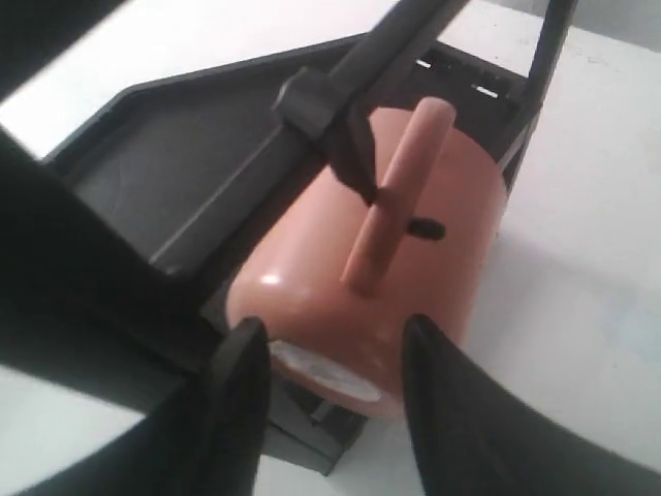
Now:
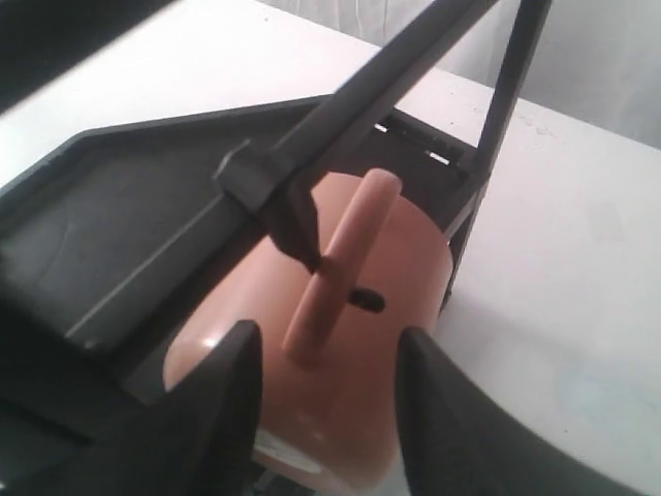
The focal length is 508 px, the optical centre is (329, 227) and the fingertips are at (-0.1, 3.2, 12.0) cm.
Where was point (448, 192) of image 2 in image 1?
[499, 125]
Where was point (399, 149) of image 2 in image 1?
[444, 84]
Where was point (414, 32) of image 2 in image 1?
out of view
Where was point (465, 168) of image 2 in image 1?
[515, 100]
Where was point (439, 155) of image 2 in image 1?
[486, 89]
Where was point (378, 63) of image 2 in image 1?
out of view
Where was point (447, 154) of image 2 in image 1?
[495, 87]
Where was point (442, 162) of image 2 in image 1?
[490, 96]
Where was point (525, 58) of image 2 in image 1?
out of view
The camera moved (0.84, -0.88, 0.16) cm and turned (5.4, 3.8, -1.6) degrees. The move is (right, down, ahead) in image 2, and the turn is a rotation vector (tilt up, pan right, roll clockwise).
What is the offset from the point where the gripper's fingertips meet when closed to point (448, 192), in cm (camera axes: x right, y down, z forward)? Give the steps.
Match in image 1: (499, 125)
Lens distortion: small
Corrected for the turn = (499, 125) rotated by (-5.4, -3.8, 1.6) degrees = (462, 180)
Disparity in x = 462 − 448 = 14 px
Pixels from centre = 462 − 329 = 133 px
Depth = (focal length × move right − pixels from centre × move ahead) ÷ disparity = (508 × 0.84 − 133 × 0.16) ÷ 14 = (426.72 − 21.28) ÷ 14 = 405.44 ÷ 14 = 29.0 cm
Right of the camera = (x − centre x) × depth ÷ focal length = (448 − 329) × 29.0 ÷ 508 = 6.8 cm
Down from the camera = (y − centre y) × depth ÷ focal length = (192 − 227) × 29.0 ÷ 508 = -2.0 cm
Offset = (right, down, depth) − fingertips = (6.8, -2.0, 29.0) − (-0.1, 3.2, 12.0) = (6.9, -5.2, 17.0) cm
Would closing now pinch that exact spot? no
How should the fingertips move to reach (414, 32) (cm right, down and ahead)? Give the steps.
Match in image 1: out of view, so can't triangulate
Depth by eye ≈ 14.7 cm
Right of the camera = (x − centre x) × depth ÷ focal length = (414 − 329) × 14.7 ÷ 508 = 2.5 cm
Down from the camera = (y − centre y) × depth ÷ focal length = (32 − 227) × 14.7 ÷ 508 = -5.6 cm
Offset = (right, down, depth) − fingertips = (2.5, -5.6, 14.7) − (-0.1, 3.2, 12.0) = (2.6, -8.8, 2.7) cm
Would closing now pinch that exact spot? no
